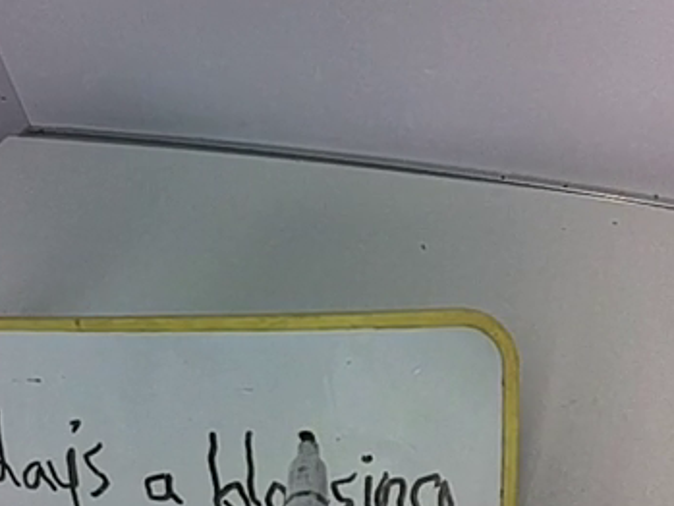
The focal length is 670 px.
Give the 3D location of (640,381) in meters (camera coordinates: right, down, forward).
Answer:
(0.211, 0.088, 0.425)

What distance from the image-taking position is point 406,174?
0.647 metres

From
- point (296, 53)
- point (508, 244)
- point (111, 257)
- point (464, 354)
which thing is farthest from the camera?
point (296, 53)

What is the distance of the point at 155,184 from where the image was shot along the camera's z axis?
70.1 centimetres

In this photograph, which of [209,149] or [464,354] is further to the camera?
[209,149]

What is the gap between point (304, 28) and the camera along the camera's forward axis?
641 mm

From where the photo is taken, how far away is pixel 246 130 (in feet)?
2.532

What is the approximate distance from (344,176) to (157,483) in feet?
1.452

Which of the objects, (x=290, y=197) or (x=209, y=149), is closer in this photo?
(x=290, y=197)

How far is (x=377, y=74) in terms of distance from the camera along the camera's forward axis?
645mm

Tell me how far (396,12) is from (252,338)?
0.442 m

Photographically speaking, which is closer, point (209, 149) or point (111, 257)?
point (111, 257)

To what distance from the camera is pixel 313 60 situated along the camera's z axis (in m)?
0.664

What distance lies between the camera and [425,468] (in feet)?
0.790

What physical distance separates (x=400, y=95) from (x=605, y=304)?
0.964 ft

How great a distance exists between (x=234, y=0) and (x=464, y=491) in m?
0.562

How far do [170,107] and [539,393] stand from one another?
1.872 ft

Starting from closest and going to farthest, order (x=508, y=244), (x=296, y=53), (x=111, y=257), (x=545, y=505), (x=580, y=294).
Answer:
1. (x=545, y=505)
2. (x=580, y=294)
3. (x=508, y=244)
4. (x=111, y=257)
5. (x=296, y=53)

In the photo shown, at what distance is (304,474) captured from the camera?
12.8 centimetres

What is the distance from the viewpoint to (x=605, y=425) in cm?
40.5

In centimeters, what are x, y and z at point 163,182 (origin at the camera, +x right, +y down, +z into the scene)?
(-18.8, -7.7, 70.3)

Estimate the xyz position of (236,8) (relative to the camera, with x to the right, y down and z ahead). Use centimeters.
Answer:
(-10.2, -25.5, 65.6)

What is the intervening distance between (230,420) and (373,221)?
37.2 centimetres
